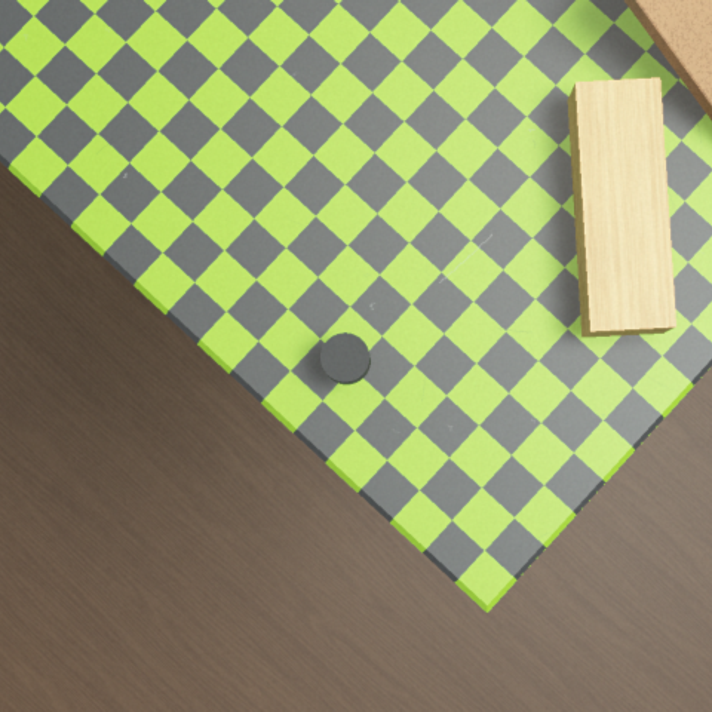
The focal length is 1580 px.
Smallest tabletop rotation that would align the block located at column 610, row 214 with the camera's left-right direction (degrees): 87 deg
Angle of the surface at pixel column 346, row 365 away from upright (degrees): 90 deg
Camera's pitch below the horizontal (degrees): 86 deg
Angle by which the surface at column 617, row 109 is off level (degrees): 0 deg
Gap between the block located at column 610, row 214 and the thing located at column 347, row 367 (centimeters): 7.4 cm
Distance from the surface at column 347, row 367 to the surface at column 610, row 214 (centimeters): 10.2 cm
